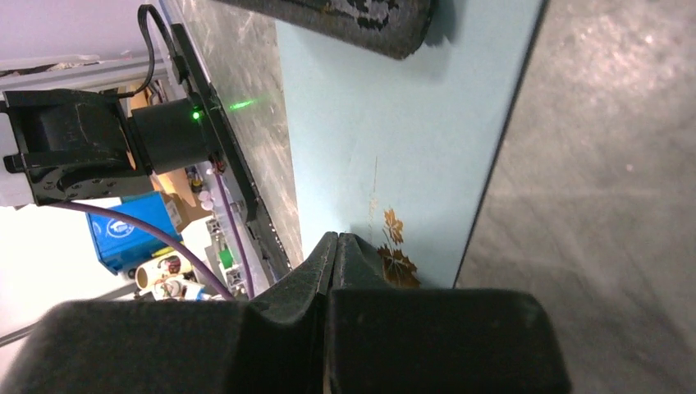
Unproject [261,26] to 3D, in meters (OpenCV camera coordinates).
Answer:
(-0.043, -0.078, 0.165)

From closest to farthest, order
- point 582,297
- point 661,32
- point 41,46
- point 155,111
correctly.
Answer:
point 661,32, point 582,297, point 155,111, point 41,46

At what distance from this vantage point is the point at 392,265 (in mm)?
127

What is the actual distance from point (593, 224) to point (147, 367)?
6.6cm

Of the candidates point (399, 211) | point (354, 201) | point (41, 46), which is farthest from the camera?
point (41, 46)

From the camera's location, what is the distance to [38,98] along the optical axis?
0.262 meters

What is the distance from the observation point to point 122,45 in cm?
56.1

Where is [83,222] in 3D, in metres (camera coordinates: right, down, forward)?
(-1.797, 0.177, 2.336)

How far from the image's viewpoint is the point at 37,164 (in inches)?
9.55

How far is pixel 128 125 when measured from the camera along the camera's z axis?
0.302 meters

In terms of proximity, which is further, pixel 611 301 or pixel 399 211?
pixel 399 211

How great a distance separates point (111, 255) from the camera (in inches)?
87.60

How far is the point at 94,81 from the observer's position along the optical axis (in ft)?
1.819

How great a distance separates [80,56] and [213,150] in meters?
0.399

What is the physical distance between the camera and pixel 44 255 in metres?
2.214

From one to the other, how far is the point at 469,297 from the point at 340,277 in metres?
0.063

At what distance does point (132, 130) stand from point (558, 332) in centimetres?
33.7

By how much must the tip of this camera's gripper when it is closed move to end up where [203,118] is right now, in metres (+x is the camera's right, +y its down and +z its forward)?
(-0.129, -0.087, 0.169)

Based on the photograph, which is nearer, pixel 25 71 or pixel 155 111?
pixel 155 111

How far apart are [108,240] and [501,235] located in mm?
2706

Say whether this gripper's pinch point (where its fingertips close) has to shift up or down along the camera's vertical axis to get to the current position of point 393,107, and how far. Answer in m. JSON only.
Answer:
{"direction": "up", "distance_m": 0.042}

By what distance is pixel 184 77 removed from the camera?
34.4 cm

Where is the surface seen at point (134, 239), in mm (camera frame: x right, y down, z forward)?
(-1428, 285, 2291)

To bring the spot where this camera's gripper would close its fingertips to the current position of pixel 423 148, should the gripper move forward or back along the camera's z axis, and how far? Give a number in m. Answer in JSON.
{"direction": "back", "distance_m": 0.059}

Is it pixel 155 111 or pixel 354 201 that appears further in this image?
pixel 155 111

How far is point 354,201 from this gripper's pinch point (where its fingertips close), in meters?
0.022
